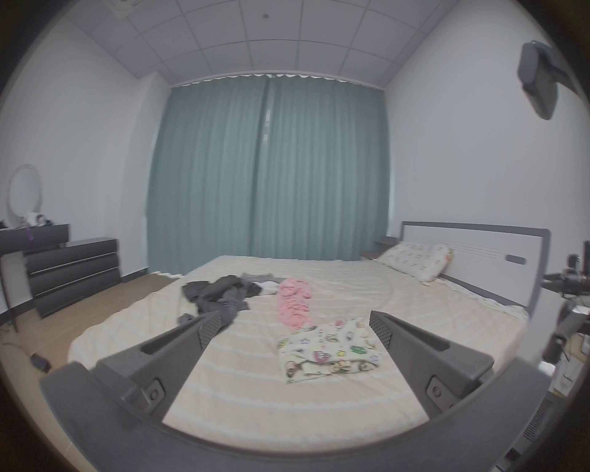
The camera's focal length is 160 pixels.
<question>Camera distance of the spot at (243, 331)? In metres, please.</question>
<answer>0.5 meters</answer>
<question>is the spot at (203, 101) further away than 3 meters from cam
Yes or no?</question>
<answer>no</answer>
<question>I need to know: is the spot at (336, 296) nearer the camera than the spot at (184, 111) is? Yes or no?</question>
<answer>yes</answer>
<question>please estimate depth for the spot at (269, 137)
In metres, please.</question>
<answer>1.7 meters</answer>
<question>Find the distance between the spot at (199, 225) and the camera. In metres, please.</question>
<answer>1.8 meters</answer>
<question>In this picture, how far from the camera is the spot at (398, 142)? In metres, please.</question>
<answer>1.6 meters</answer>
